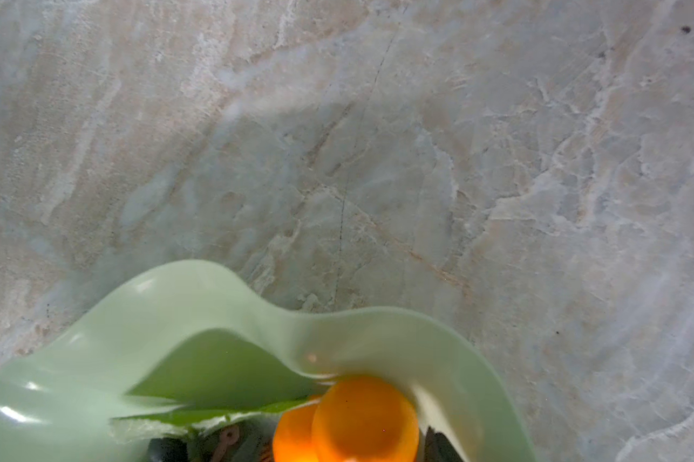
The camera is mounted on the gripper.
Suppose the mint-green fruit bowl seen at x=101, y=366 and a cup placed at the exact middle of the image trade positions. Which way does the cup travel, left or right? left
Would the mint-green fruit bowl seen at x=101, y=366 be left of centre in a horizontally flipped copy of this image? no
